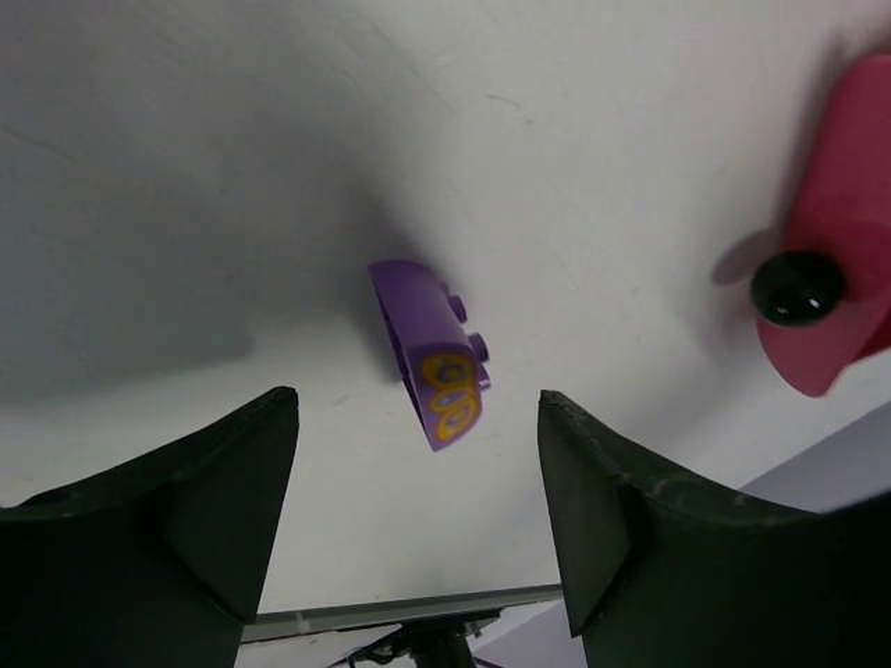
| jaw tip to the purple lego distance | 0.014m |
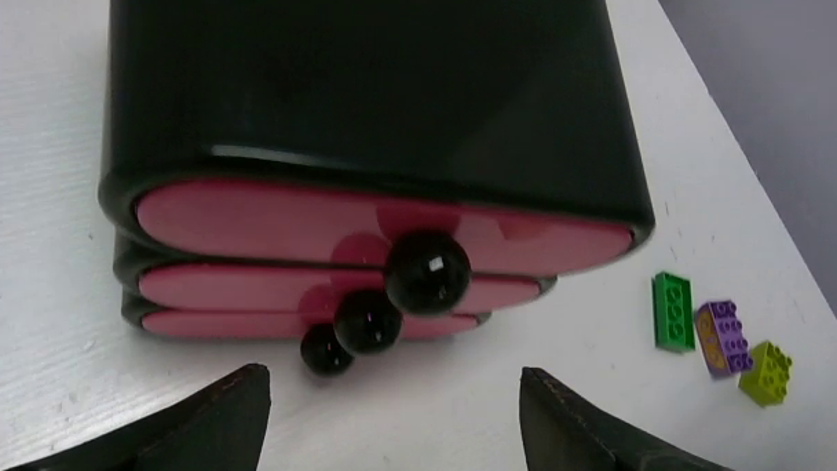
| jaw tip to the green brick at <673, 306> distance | 0.371m |
